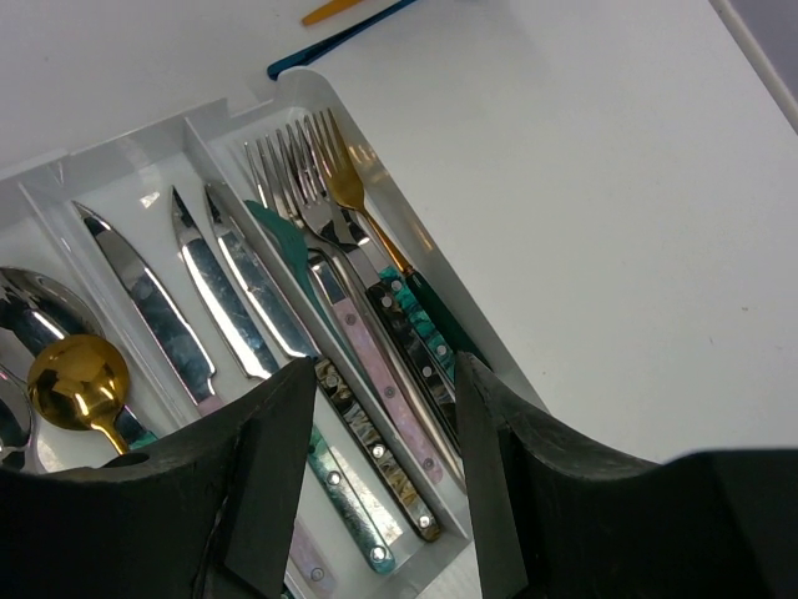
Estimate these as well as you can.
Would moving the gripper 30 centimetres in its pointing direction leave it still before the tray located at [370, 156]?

no

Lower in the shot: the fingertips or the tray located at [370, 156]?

The fingertips are lower in the shot.

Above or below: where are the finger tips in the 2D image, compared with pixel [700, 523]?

In the 2D image, the finger tips are above pixel [700, 523].

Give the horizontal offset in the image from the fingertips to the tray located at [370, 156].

For the tray located at [370, 156]: 0.011 metres to the left.

